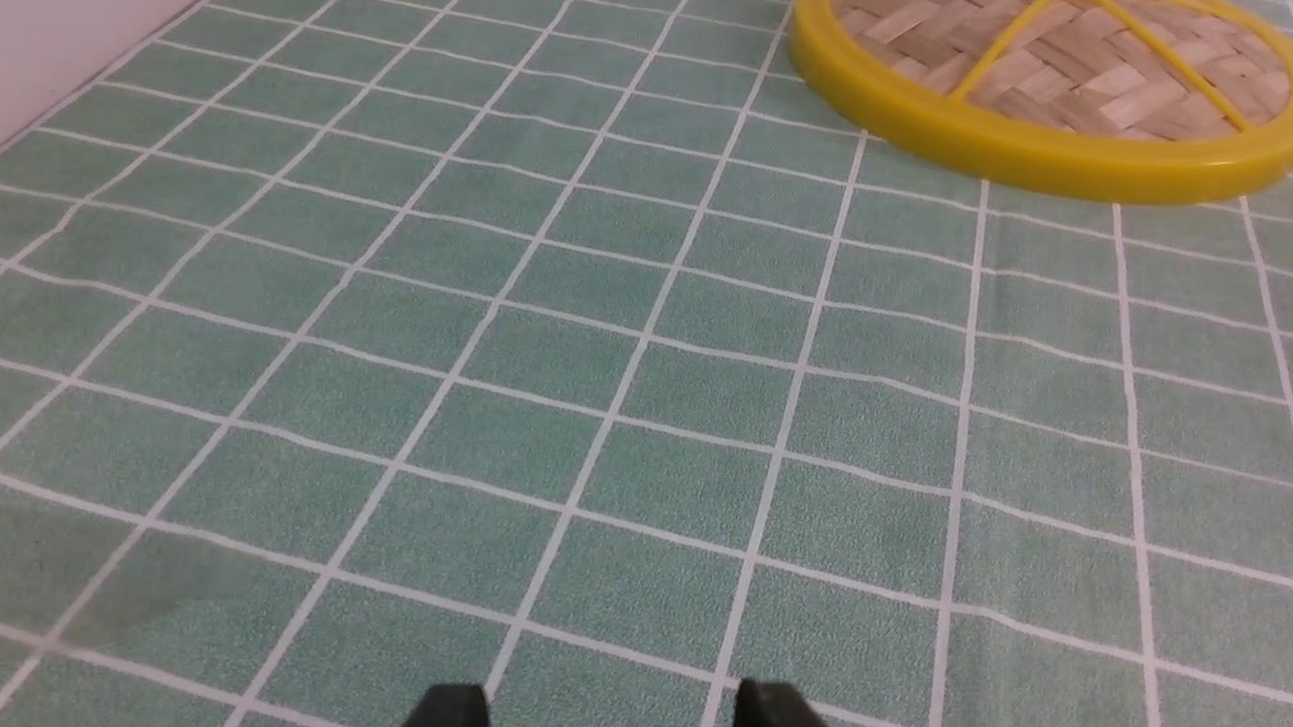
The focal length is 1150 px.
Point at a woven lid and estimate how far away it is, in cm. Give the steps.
Location: (1118, 62)
Edges: (885, 63), (1284, 63)
Size in the image = 1284 - 885 = 399 px
Physical size: about 17.6 cm
Distance = focal length * physical size / size in the image = 1150 * 17.6 / 399 = 50.7 cm
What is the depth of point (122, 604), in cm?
27.7
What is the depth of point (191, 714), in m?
0.26
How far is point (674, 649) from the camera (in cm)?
27.6
